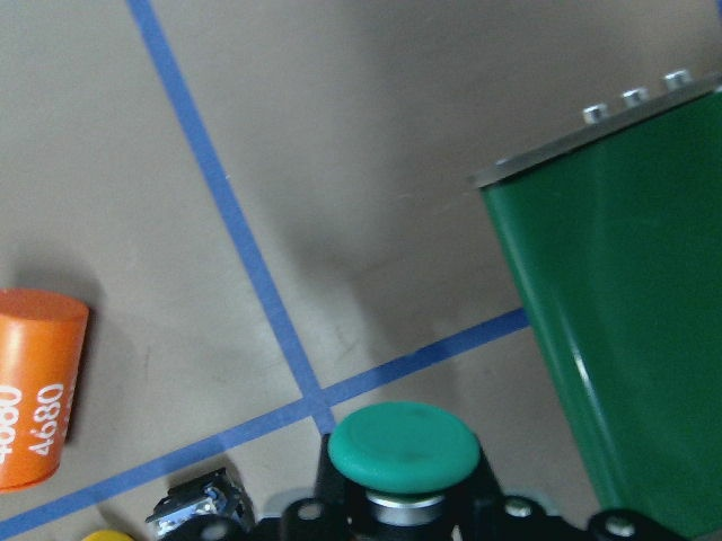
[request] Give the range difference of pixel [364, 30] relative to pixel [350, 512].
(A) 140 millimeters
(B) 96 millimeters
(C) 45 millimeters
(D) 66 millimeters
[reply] B
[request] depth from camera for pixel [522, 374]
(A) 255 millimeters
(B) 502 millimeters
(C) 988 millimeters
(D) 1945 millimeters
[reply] A
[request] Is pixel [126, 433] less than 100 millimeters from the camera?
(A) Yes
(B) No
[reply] B
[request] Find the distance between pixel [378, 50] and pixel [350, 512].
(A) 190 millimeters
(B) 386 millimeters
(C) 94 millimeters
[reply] A
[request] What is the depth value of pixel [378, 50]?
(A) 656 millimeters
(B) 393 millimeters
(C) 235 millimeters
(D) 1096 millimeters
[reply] C
